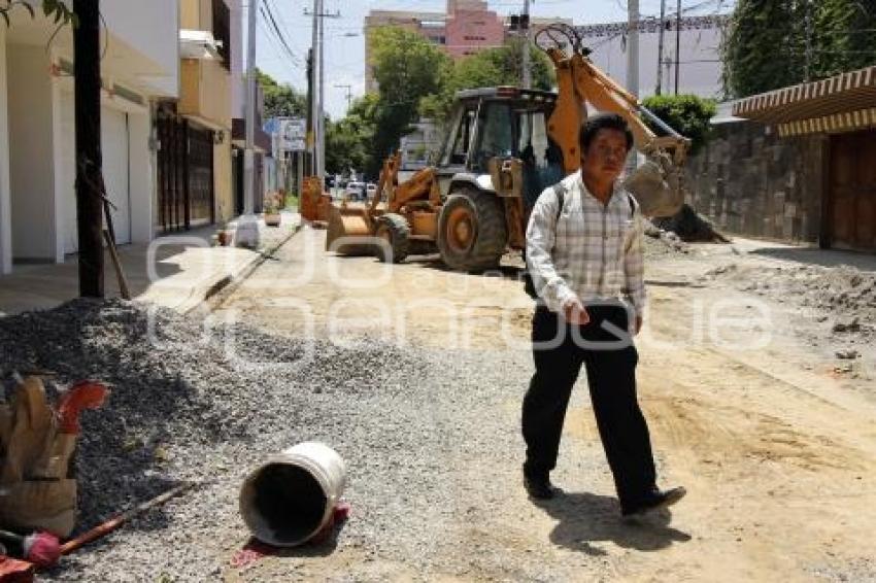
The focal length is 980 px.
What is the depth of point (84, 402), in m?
3.910
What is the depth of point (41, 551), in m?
3.652
